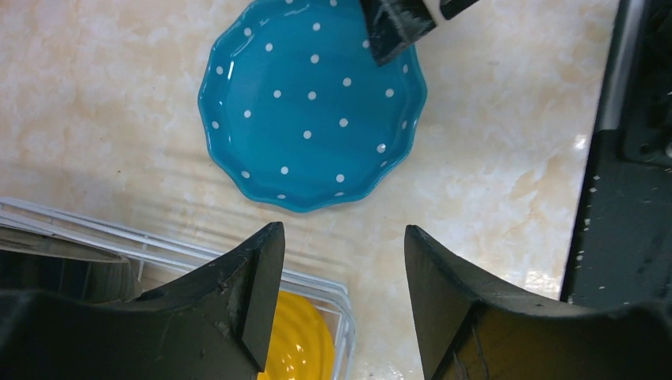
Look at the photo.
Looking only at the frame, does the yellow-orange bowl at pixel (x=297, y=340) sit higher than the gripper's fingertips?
No.

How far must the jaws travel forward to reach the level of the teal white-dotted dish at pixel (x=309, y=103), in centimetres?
17.5cm.

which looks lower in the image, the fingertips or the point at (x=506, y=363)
The point at (x=506, y=363).

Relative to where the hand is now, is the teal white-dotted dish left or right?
Left.

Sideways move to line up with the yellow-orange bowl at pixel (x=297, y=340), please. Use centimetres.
Left: 3.3cm.

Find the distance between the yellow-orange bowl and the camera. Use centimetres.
25.5cm.

